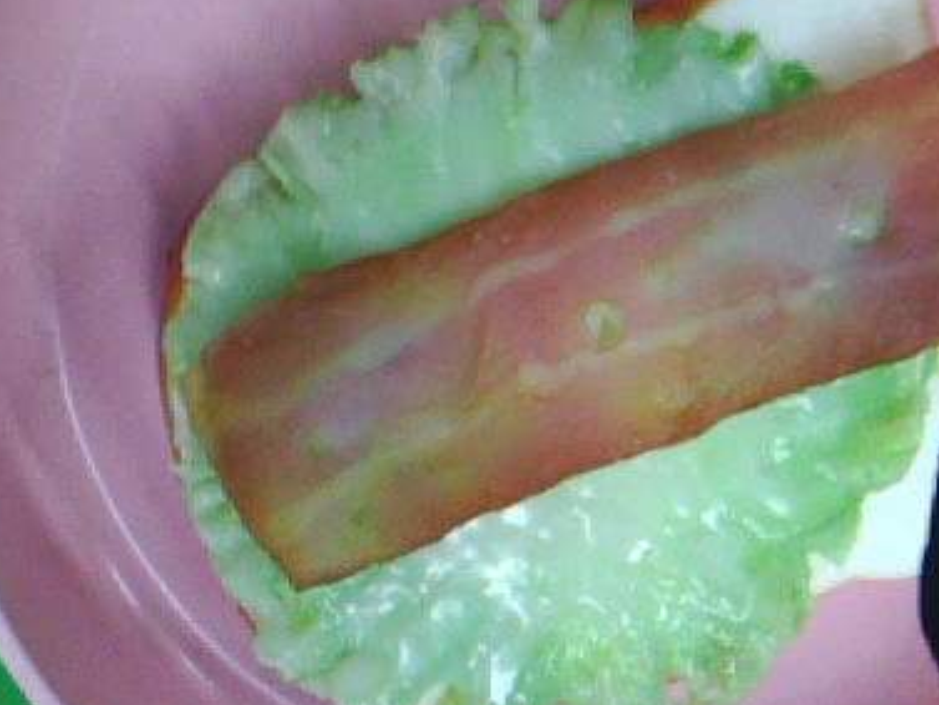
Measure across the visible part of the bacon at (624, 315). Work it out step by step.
True size ≈ 4.0 cm
Edge pixels: (571, 176), (672, 439)
Size in pixels = √((672 - 571)² + (439 - 176)²) = 282 px
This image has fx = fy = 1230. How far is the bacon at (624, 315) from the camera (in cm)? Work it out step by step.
Depth = focal length · true size / size in pixels = 1230 · 4.0 / 282 = 17.4 cm
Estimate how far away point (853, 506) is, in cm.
19.3
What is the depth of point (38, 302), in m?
0.18
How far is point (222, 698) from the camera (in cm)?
19.8
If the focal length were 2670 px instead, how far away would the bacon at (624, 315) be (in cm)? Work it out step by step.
Depth = focal length · true size / size in pixels = 2670 · 4.0 / 282 = 37.9 cm
